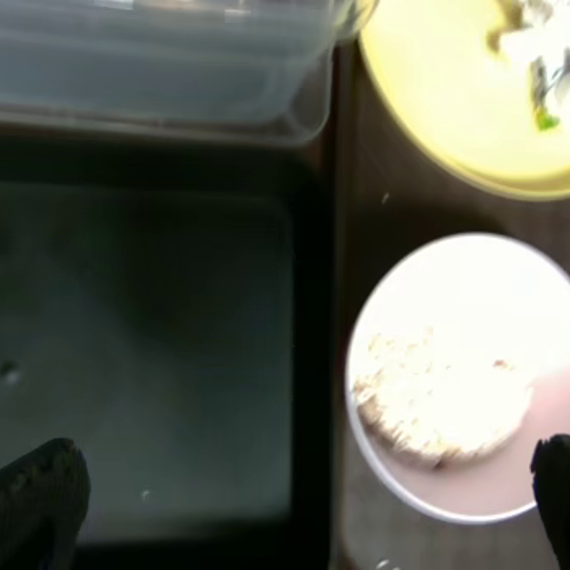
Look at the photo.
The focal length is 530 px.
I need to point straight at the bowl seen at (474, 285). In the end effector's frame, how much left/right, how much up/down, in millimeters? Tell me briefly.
Shift 82mm to the right and 45mm down.
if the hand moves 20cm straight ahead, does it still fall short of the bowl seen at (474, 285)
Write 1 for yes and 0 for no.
0
